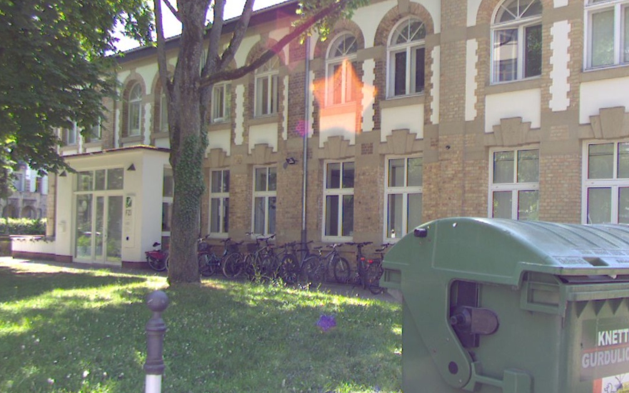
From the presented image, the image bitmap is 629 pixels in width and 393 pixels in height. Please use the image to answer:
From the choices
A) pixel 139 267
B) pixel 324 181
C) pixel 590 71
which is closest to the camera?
pixel 590 71

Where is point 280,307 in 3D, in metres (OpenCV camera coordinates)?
(-0.50, 1.54, 8.91)

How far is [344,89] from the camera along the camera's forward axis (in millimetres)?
17367

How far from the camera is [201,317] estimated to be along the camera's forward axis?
26.0 ft

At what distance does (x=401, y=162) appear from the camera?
652 inches

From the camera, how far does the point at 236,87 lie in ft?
65.2

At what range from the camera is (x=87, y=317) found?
25.1ft

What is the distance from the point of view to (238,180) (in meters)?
19.6

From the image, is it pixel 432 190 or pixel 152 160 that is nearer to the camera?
pixel 432 190

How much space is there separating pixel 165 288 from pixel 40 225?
2562 cm

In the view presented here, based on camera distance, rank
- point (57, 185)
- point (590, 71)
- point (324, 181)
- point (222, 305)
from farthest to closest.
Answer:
point (57, 185)
point (324, 181)
point (590, 71)
point (222, 305)

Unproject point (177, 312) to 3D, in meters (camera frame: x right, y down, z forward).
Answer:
(-1.87, 1.53, 8.40)

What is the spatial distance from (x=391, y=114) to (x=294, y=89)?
341 centimetres

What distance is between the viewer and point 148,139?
74.9 ft

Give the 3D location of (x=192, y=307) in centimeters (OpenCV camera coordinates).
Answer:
(-178, 156, 899)

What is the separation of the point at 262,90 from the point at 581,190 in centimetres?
1042

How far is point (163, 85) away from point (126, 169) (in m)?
7.50

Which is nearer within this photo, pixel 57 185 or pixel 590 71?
pixel 590 71

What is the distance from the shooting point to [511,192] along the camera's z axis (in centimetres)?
1460

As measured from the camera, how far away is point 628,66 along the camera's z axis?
12.4 meters

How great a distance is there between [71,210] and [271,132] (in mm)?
8591

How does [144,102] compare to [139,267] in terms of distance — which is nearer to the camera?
[139,267]

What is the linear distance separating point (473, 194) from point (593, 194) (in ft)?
8.31
